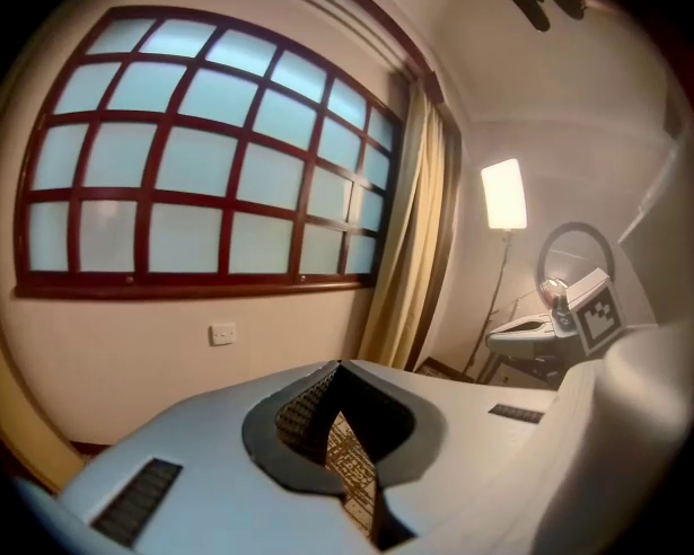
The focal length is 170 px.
Q: nearer the camera? the surface at (405, 195) or the surface at (445, 371)
A: The surface at (405, 195).
Q: nearer the camera? the surface at (492, 217) or the surface at (462, 371)
A: The surface at (492, 217).
Q: nearer the camera? the surface at (430, 257) or the surface at (450, 314)
A: The surface at (430, 257).
Q: Checking: how far is the surface at (405, 195) from the surface at (445, 371)?
A: 180.2 cm.
Q: Depth of the surface at (436, 281) from the viewer?
A: 119.6 cm.
Q: The surface at (436, 281) and the surface at (450, 314): distance?
A: 65.7 cm.
Q: What's the straight distance from the surface at (430, 257) over to the surface at (492, 217)?
A: 52.1 cm.
